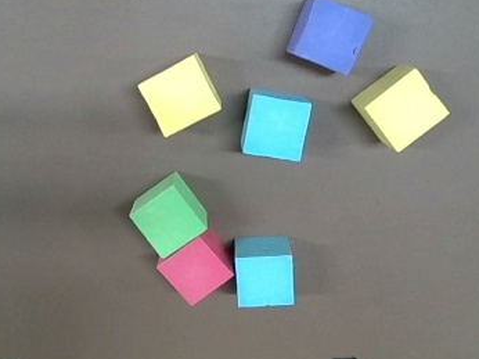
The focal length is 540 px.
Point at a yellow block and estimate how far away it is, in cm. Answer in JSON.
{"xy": [399, 106], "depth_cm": 52.1}
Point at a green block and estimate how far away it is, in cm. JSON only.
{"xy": [169, 214], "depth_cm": 55.0}
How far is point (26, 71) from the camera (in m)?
0.580
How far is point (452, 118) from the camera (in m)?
0.582
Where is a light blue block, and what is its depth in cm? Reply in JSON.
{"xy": [277, 119], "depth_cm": 53.2}
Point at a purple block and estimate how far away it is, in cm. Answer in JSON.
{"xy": [332, 31], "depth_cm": 50.8}
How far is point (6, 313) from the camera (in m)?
0.649
